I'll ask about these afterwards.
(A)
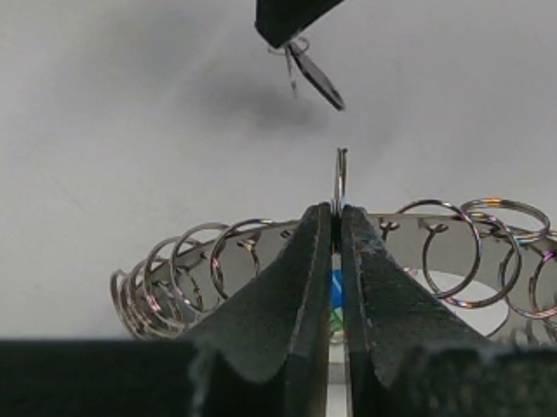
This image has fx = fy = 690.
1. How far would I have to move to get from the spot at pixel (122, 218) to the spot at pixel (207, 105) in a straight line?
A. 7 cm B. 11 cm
A.
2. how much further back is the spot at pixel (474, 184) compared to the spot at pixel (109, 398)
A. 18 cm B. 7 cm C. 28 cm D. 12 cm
C.
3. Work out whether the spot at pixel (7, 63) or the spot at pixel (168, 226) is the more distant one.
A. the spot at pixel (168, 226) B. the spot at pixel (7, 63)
B.
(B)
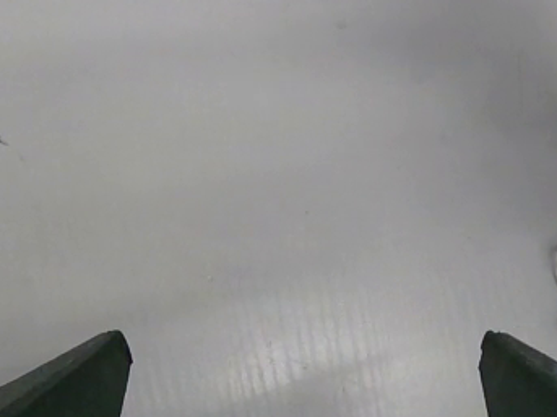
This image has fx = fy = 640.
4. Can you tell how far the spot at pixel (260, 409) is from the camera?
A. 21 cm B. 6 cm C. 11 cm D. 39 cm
A.
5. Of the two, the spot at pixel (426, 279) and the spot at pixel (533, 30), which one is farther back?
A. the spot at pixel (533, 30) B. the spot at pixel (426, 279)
A.
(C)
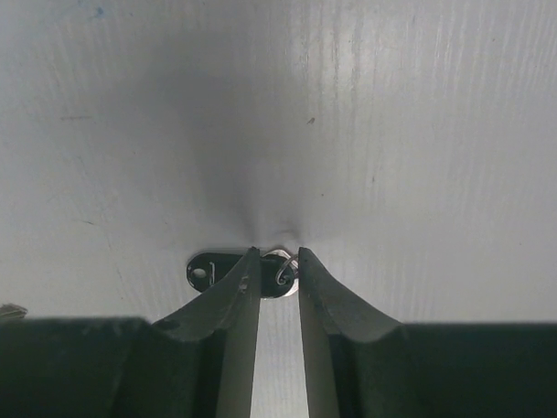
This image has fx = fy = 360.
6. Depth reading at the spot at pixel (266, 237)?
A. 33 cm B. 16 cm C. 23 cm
B.
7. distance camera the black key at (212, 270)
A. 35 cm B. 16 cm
B.
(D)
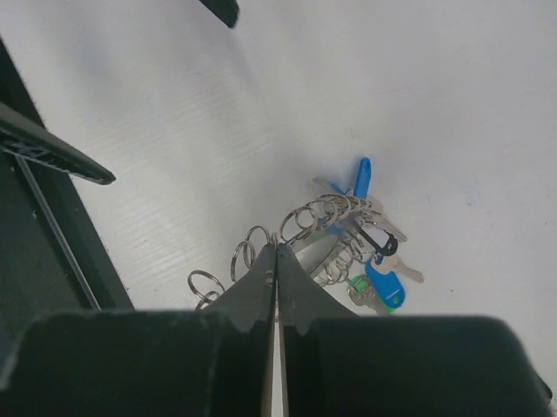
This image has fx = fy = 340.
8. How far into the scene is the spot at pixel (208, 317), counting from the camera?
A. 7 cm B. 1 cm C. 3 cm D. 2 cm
C.
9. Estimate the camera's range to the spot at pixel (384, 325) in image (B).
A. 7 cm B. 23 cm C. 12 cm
B.
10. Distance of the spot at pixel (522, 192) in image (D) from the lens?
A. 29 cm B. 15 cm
A.
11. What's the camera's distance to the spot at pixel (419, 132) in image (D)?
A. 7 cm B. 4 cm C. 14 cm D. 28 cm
D.
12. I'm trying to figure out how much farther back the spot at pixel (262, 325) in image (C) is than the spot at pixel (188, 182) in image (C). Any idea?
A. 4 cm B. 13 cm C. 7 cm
A.
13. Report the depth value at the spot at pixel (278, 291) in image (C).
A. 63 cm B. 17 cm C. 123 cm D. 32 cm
B.
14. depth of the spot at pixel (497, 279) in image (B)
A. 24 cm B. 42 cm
A.
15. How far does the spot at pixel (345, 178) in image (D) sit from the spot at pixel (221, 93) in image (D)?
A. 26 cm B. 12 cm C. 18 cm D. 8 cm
B.
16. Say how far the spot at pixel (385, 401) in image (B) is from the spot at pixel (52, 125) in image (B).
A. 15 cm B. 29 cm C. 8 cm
A.
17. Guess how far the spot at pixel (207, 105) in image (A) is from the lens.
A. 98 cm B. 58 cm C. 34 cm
C.
